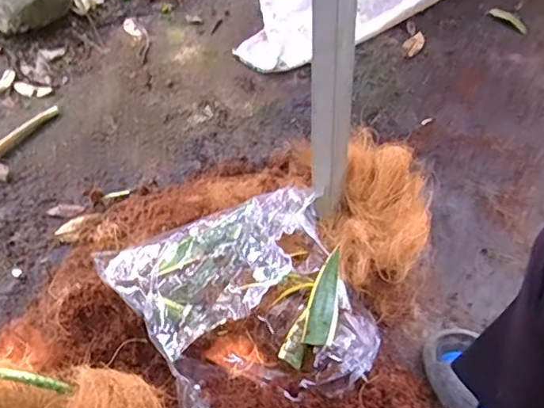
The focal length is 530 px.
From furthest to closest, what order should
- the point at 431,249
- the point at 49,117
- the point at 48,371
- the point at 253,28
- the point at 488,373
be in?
the point at 253,28, the point at 49,117, the point at 431,249, the point at 48,371, the point at 488,373

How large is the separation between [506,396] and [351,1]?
1.680 ft

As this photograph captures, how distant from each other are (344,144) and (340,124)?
39 millimetres

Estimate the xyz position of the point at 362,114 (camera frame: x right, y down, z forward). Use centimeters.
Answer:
(19.2, -19.0, 120.0)

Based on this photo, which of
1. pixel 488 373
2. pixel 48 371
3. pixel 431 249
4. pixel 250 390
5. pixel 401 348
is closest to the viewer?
pixel 488 373

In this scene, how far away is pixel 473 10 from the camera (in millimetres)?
1473

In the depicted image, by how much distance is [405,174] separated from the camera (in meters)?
0.95

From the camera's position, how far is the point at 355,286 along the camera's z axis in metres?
0.89

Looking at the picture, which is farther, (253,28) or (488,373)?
(253,28)

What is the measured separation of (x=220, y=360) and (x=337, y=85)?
45.3cm

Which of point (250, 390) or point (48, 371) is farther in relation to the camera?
point (250, 390)

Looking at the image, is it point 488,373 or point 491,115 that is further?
point 491,115

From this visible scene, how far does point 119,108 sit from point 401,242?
716mm

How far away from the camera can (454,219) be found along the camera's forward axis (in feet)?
3.35

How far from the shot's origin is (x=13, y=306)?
89.3cm

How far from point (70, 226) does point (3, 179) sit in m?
0.21

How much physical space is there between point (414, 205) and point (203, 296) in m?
0.40

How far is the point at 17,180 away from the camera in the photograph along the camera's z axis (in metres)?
1.07

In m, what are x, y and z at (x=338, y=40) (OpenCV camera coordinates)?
(0.086, -0.217, 0.744)

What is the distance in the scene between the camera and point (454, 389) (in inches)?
30.23

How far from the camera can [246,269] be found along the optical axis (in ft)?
2.71

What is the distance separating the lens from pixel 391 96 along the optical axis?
4.072 feet

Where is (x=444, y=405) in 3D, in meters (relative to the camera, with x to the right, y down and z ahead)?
(0.251, 0.297, 0.782)
